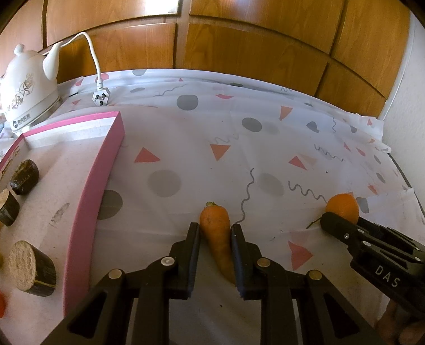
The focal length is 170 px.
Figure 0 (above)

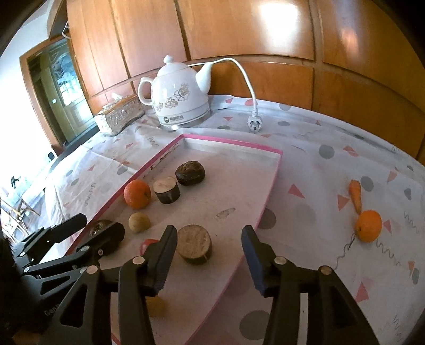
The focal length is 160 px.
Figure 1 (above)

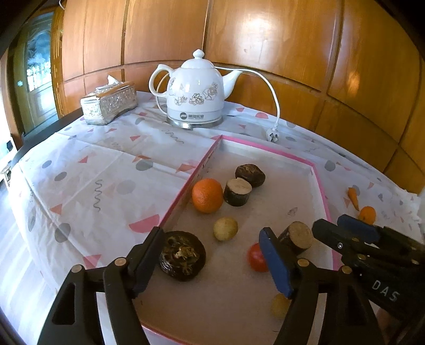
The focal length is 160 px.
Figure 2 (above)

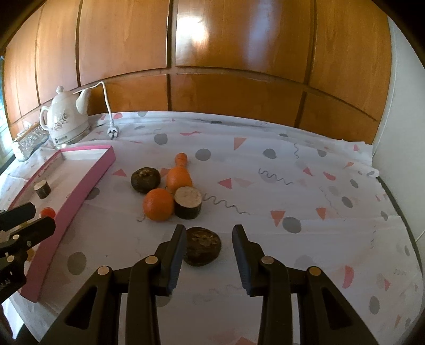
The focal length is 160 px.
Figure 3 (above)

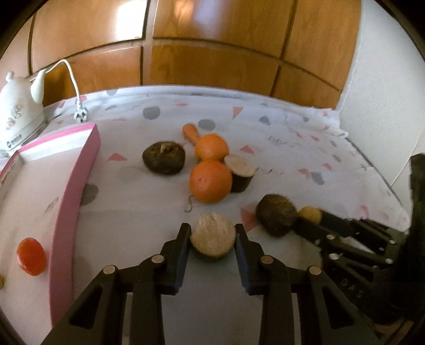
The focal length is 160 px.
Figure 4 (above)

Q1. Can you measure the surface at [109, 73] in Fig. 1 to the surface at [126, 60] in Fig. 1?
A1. 21.8 cm

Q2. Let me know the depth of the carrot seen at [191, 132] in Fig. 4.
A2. 22.4 cm

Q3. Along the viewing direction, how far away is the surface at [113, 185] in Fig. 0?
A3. 13.5 cm

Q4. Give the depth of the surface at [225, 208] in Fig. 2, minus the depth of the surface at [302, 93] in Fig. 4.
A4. -25.0 cm

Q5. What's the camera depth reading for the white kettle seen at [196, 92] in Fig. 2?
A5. 31.8 cm

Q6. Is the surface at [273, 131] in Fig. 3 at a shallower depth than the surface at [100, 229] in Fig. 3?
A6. no

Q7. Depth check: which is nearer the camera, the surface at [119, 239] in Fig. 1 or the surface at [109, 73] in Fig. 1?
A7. the surface at [119, 239] in Fig. 1

